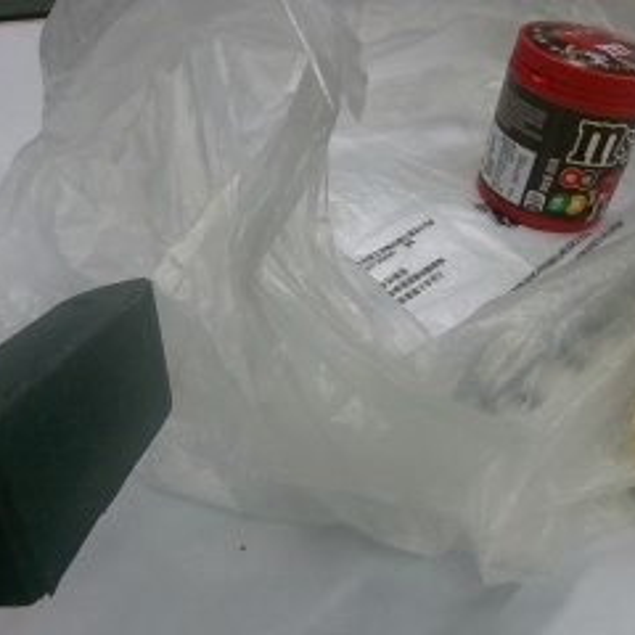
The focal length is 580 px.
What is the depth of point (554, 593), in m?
0.15
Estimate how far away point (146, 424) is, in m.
0.08
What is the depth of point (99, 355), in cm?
6.9
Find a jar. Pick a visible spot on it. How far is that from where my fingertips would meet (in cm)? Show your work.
Where the fingertips would meet: pixel (456, 327), depth ≈ 11.2 cm
Jar: pixel (570, 125), depth ≈ 23.2 cm
Forward = object depth − fingertip depth = 23.2 − 11.2 = 12.0 cm
Right of the fingertips ≈ 5.7 cm
Down from the fingertips ≈ -8.0 cm
Straight-line distance = √(forward² + right² + down²) = √(12.0² + 5.7² + (-8.0)²) = 15.5 cm
